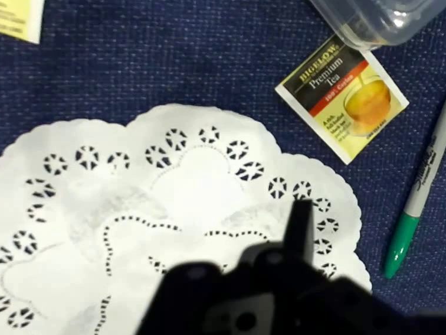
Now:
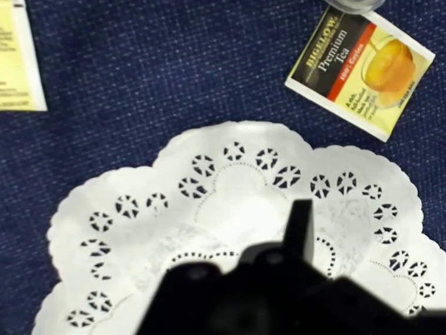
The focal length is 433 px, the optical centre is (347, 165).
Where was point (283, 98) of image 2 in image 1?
[269, 100]
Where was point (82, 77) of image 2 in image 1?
[85, 23]
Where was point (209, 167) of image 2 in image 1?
[181, 142]
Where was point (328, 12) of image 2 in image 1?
[332, 39]
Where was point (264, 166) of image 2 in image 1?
[232, 155]
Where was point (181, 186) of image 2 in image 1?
[148, 152]
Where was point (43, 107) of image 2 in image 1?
[35, 39]
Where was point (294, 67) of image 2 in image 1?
[288, 77]
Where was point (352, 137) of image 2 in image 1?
[318, 152]
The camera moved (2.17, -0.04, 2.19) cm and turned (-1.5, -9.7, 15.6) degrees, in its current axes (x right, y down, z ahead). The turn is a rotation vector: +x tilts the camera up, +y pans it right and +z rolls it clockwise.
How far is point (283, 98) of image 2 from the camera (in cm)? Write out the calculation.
Same point in image 1: (269, 100)
Lens distortion: small
Corrected for the turn = (269, 100) rotated by (1.5, 9.7, -15.6) degrees = (326, 103)
Shift in x = 326 - 283 = 43 px
Pixels from centre = 326 - 347 = -21 px
Depth = (focal length * move right - pixels from centre * move ahead) / shift = (433 * 2.17 - (-21) * 2.19) / 43 = (939.61 - (-45.99)) / 43 = 985.6 / 43 = 22.9 cm
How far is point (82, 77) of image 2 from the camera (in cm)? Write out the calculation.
Same point in image 1: (85, 23)
Lens distortion: small
Corrected for the turn = (85, 23) rotated by (1.5, 9.7, -15.6) degrees = (148, 84)
Shift in x = 148 - 82 = 66 px
Pixels from centre = 148 - 347 = -199 px
Depth = (focal length * move right - pixels from centre * move ahead) / shift = (433 * 2.17 - (-199) * 2.19) / 66 = (939.61 - (-435.81)) / 66 = 1375.42 / 66 = 20.8 cm
